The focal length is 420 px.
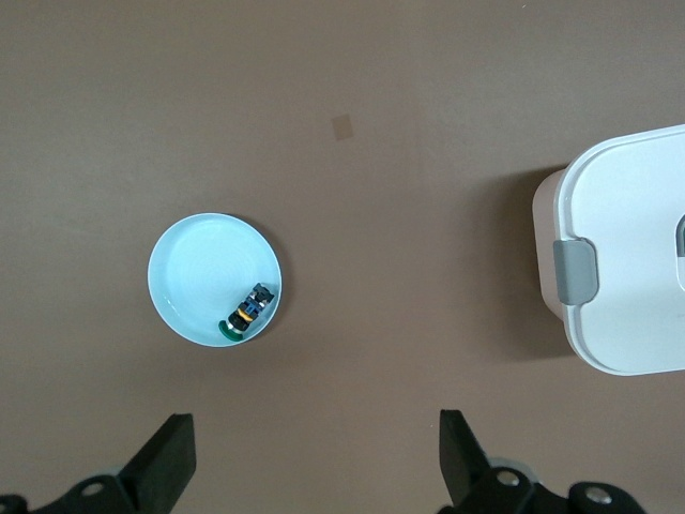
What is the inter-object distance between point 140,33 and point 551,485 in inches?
33.23

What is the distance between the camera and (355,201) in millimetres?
552

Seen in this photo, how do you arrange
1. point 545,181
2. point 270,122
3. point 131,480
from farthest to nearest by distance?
point 270,122 > point 545,181 > point 131,480

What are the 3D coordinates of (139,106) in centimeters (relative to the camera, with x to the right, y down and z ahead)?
(-27.5, -20.7, 54.9)

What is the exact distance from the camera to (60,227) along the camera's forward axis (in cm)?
58.1

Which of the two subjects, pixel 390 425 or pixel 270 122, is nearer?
pixel 270 122

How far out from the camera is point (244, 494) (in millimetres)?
628

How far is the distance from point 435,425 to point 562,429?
0.180 meters

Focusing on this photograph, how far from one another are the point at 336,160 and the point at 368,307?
0.204m

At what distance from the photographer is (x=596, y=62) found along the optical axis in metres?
0.510

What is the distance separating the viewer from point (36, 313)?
602 millimetres

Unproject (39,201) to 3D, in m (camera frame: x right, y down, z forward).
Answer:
(-0.430, -0.084, 0.577)

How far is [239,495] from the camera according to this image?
2.063ft

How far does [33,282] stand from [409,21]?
2.069ft

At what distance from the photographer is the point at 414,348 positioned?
1.896 feet

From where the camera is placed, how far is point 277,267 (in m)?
0.554

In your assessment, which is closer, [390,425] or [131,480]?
[131,480]

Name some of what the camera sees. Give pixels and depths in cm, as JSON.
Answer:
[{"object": "blue plate", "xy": [194, 269], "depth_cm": 57.8}, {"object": "green cap", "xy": [245, 312], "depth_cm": 54.4}, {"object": "white box", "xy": [626, 258], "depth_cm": 39.8}]
